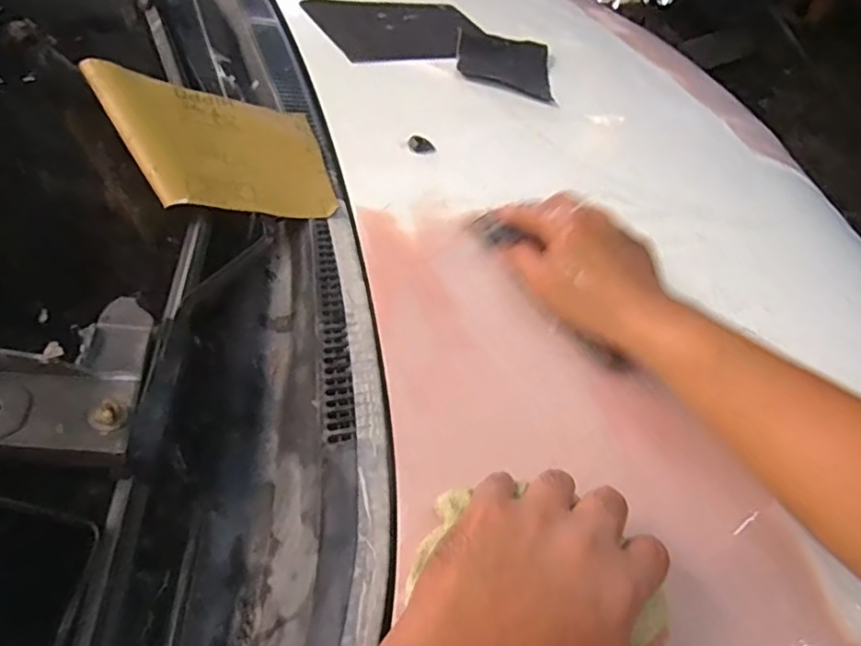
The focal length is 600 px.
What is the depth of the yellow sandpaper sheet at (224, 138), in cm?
48.6
